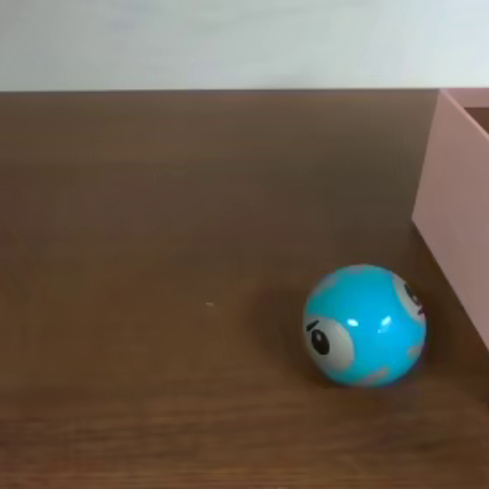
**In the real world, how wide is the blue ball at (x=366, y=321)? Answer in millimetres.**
56

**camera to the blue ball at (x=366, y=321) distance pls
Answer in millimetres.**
265

